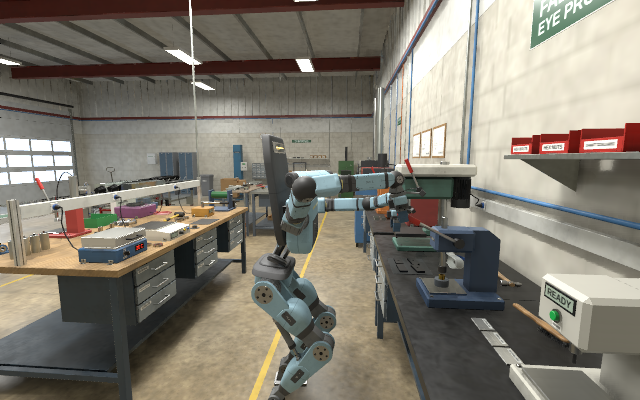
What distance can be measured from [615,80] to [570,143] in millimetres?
387

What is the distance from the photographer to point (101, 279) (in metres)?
2.02

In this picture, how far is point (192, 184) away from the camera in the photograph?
3955 mm

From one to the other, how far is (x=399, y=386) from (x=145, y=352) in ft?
6.49

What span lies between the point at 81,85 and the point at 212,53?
7797mm

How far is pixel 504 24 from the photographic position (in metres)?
1.99

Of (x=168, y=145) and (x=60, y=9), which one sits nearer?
(x=60, y=9)

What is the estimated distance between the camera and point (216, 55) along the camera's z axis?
32.809ft

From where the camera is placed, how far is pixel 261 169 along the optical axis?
42.255ft

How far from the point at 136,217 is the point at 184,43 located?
7.51 meters

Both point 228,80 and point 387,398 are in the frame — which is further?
point 228,80

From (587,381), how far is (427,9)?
158.47 inches

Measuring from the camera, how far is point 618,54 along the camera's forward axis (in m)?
1.14

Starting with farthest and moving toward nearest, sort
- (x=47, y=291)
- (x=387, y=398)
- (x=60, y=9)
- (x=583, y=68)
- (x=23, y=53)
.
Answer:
(x=23, y=53)
(x=60, y=9)
(x=47, y=291)
(x=387, y=398)
(x=583, y=68)

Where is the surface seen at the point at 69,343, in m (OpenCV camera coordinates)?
(-1.834, 1.051, 2.295)

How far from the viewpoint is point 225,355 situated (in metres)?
2.48

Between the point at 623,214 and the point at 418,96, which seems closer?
the point at 623,214

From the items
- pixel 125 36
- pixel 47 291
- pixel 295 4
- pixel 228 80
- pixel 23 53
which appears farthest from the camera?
pixel 228 80

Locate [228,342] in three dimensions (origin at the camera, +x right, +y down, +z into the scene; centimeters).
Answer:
(-77.4, 120.5, 265.1)

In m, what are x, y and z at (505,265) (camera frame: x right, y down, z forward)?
(1.124, 0.397, 1.900)

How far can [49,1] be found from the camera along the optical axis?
242.70 inches

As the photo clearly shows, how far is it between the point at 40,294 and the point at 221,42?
7675mm

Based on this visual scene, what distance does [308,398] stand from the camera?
203.2 centimetres
